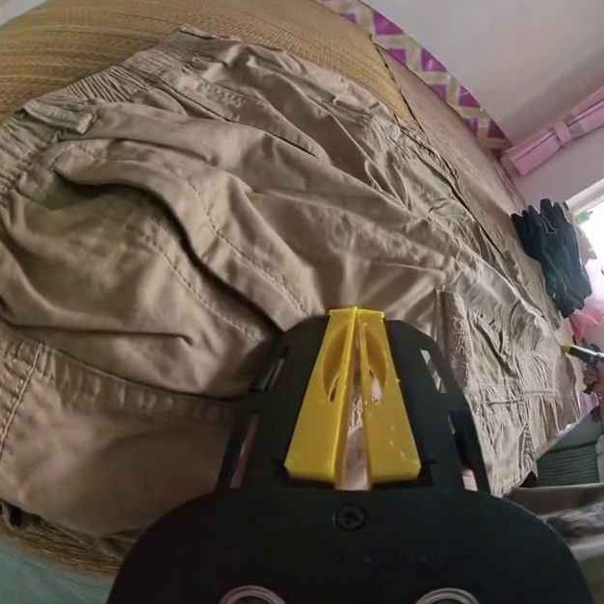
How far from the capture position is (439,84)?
5.989 feet

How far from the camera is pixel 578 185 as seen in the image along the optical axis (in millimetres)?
1524

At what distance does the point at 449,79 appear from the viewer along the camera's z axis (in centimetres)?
175.9

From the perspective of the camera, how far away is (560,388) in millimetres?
529

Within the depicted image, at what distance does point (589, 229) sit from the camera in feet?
5.042

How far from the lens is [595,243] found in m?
1.489

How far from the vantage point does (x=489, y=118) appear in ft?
6.510

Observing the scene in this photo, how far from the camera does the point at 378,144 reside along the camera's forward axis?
401mm

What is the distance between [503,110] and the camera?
1.853 metres

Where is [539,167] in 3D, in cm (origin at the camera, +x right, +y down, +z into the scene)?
(237.2, -146.3, 189.5)

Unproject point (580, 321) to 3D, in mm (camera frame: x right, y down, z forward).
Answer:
(1823, 117, 1175)

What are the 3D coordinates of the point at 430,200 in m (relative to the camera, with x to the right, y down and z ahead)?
(0.228, -0.190, 0.443)
